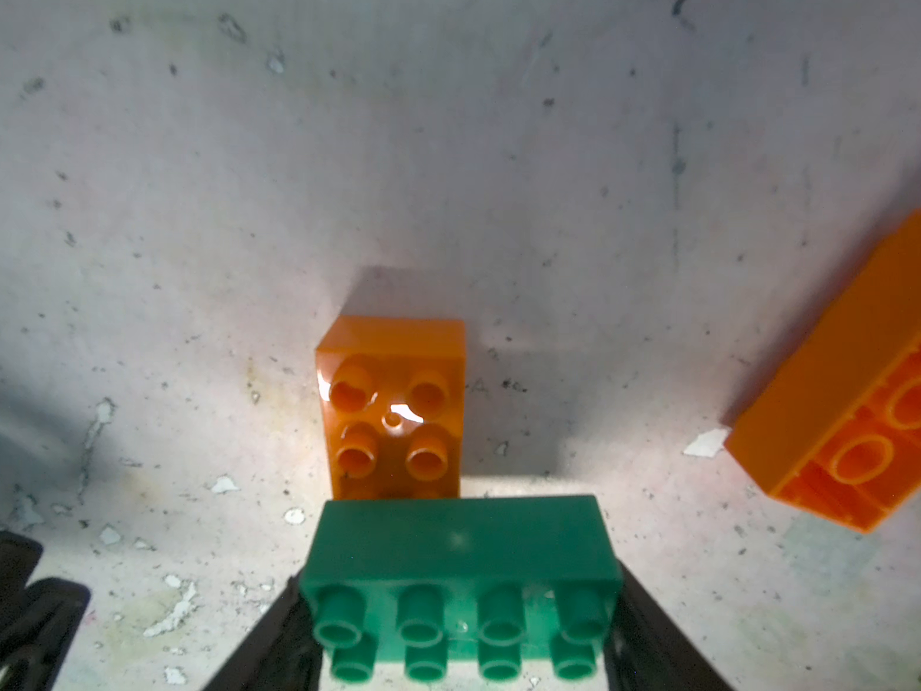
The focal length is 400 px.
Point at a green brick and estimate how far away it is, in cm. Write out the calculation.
Location: (432, 581)
Opposite edges: (303, 593), (621, 586)
Span in the image = √((621 − 303)² + (593 − 586)²) = 318 px
Actual span ≈ 6.1 cm
Depth = focal length × actual span ÷ span in the image = 400 × 6.1 ÷ 318 = 7.7 cm
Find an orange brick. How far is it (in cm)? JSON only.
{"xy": [891, 385], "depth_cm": 8.6}
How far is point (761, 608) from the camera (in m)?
0.148
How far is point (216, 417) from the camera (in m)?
0.116
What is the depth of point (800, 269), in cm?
9.7
